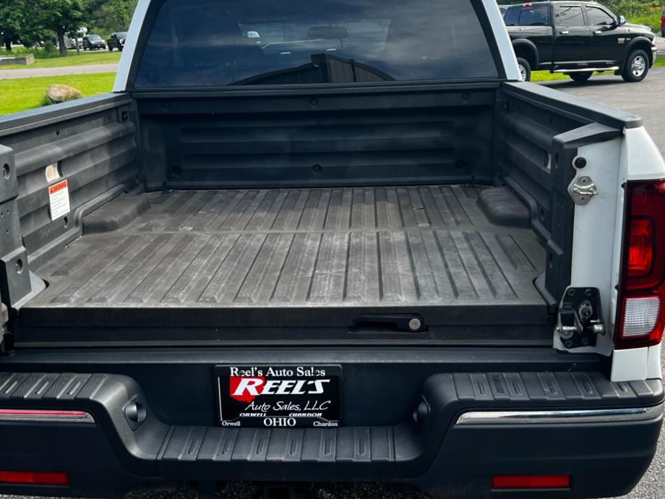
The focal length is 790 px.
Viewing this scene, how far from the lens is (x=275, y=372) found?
2.37 m

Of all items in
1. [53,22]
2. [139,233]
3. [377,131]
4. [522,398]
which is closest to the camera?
[522,398]

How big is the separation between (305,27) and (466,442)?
252 centimetres

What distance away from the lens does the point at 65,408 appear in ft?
7.50

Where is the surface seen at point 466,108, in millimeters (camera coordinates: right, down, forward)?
(675, -711, 4018)

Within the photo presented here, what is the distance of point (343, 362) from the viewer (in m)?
2.36

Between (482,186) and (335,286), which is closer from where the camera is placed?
(335,286)

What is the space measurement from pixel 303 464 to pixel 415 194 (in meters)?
2.00

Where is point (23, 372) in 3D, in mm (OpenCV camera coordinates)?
(-958, 380, 2433)

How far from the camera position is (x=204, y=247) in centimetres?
315

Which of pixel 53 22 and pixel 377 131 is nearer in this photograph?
pixel 377 131

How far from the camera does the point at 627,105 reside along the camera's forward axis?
15766 mm

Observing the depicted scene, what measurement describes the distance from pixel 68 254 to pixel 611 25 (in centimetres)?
1876

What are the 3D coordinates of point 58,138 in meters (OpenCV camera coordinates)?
(-1.07, -0.43, 3.08)

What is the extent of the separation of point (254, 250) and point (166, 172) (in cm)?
134

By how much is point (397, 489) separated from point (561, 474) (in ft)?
3.87

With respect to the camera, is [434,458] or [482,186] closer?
[434,458]

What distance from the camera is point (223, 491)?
3.33m

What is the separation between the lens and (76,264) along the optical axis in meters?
2.94

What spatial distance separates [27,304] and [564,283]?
1648 mm

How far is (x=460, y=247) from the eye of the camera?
304 cm

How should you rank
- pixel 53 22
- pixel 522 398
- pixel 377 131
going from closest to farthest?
pixel 522 398
pixel 377 131
pixel 53 22

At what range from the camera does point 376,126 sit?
409 cm
